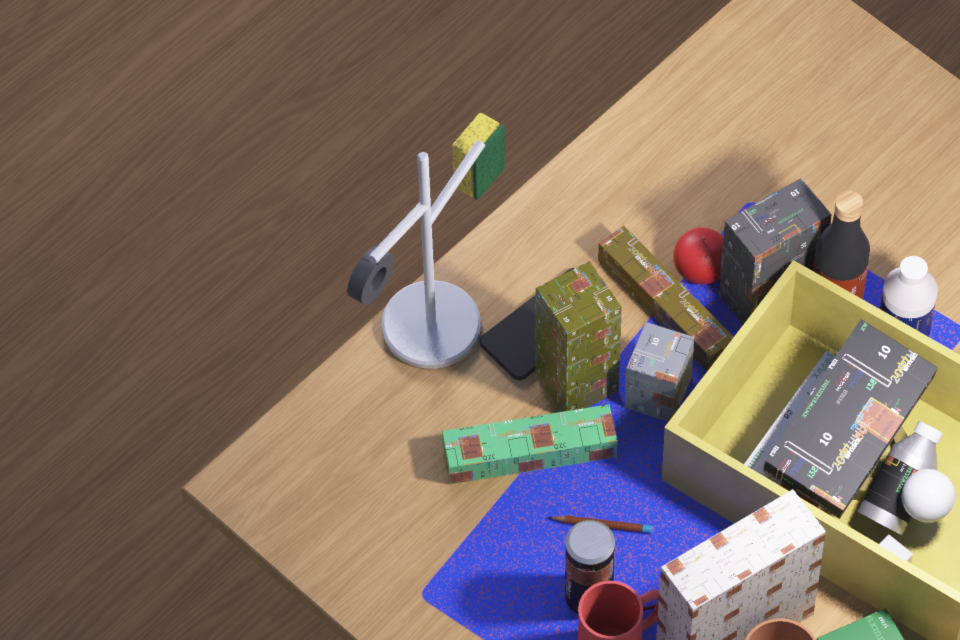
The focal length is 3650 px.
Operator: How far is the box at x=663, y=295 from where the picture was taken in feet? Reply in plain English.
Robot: That's 13.6 feet.
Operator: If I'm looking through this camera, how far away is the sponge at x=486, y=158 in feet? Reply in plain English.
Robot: 13.3 feet or so.
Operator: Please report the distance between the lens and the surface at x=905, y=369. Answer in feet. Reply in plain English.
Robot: 13.0 feet or so.
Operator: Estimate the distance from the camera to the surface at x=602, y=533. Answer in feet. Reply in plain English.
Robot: I'd estimate 12.8 feet.
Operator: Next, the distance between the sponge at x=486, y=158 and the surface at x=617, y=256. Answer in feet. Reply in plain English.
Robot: Close to 0.7 feet.
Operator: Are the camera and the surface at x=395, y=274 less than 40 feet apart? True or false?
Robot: true
